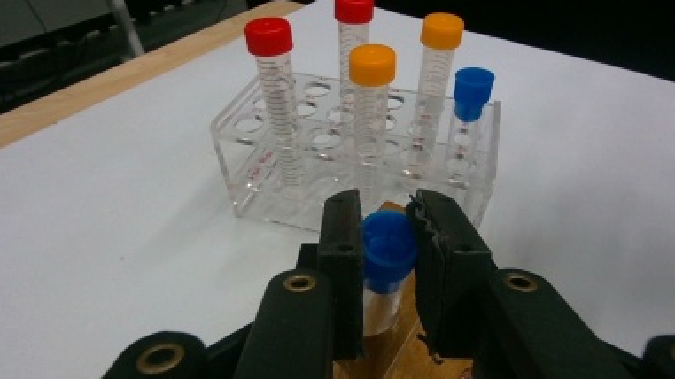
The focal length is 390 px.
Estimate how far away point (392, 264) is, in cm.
8.9
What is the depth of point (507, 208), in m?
0.271
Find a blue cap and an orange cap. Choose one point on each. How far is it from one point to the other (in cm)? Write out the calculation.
Blue cap: pixel (473, 78), depth: about 16.2 cm
Orange cap: pixel (443, 27), depth: about 19.1 cm
Difference across the image: about 3.6 cm
Depth difference = 19.1 - 16.2 = 2.9 cm
Straight-line distance = sqrt(difference across the image^2 + depth difference^2) = sqrt(3.6^2 + 2.9^2) = 4.6 cm
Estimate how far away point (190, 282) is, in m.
0.228
